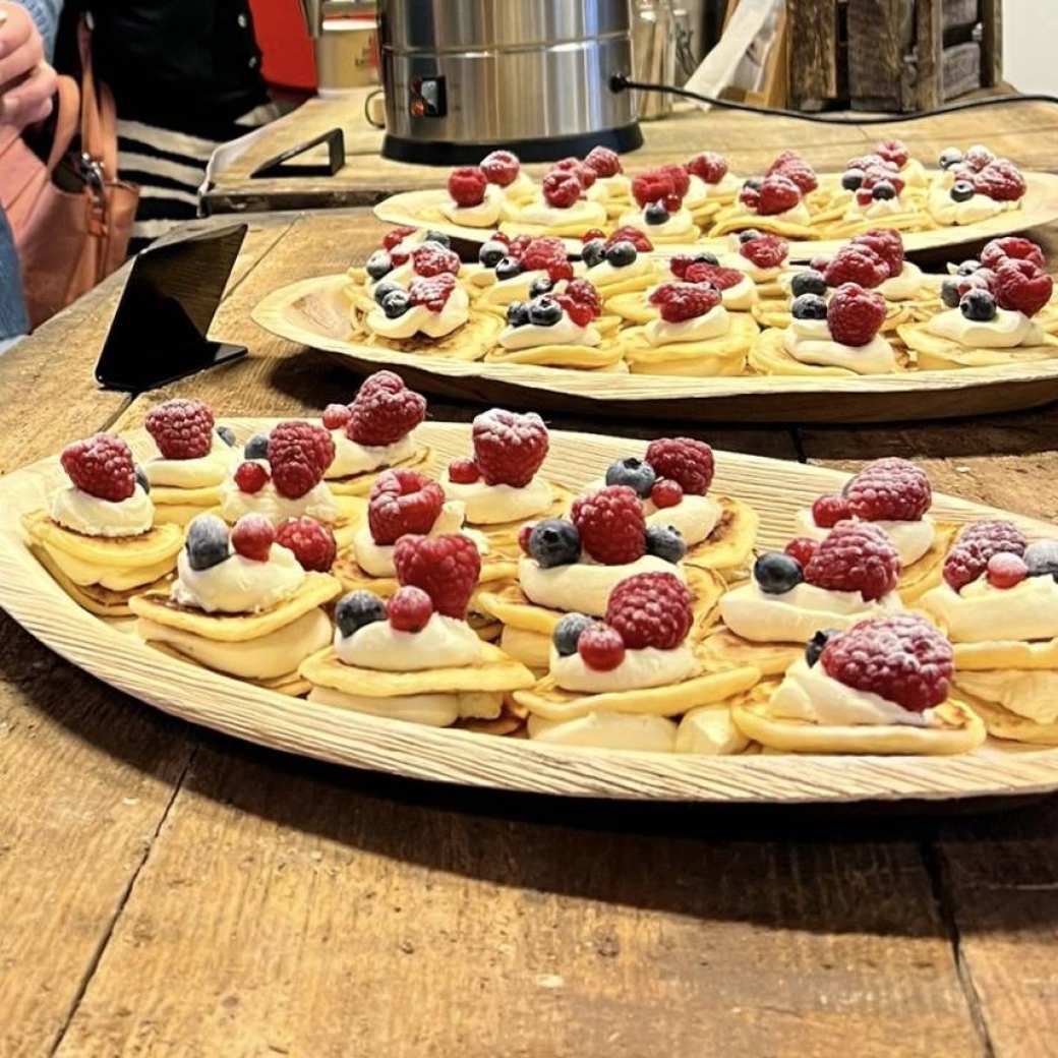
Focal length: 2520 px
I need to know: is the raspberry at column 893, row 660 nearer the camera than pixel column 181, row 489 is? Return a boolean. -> true
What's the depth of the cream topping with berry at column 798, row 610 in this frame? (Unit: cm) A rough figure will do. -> Around 54 centimetres.
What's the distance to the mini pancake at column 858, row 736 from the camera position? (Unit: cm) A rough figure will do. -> About 49 centimetres from the camera.
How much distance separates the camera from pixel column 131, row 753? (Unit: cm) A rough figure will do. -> Maybe 55 centimetres.
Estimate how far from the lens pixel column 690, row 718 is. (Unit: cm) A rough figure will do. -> Roughly 52 centimetres from the viewpoint.
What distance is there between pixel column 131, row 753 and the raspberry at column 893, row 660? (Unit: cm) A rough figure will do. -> About 17 centimetres, straight-line.
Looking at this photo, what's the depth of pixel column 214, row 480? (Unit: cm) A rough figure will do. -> Close to 65 centimetres.
